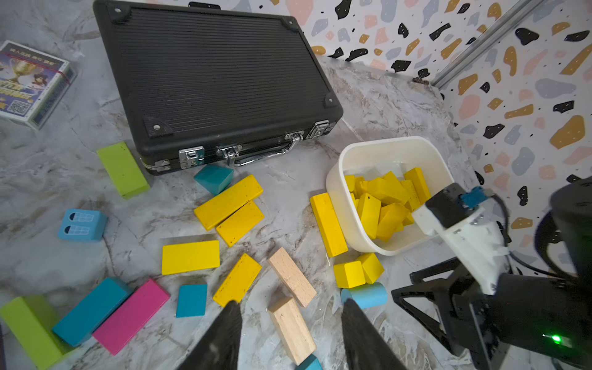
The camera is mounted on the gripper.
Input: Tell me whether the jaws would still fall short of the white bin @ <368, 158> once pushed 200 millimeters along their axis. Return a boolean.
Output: True
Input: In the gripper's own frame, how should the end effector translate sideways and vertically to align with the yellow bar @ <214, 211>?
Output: Move 99 millimeters left and 52 millimeters down.
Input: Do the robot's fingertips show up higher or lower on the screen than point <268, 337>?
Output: In the image, the robot's fingertips appear higher than point <268, 337>.
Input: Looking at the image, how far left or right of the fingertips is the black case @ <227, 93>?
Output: Around 86 millimeters left.
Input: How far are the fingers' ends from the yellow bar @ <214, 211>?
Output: The yellow bar @ <214, 211> is 199 millimeters away.
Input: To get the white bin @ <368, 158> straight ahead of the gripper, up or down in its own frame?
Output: The gripper should go down.
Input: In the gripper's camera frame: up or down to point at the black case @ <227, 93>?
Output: Direction: up.
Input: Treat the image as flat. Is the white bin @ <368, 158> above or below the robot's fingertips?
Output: In the image, the white bin @ <368, 158> is above the robot's fingertips.
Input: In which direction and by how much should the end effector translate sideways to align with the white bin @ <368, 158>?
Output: Just about 144 millimeters right.
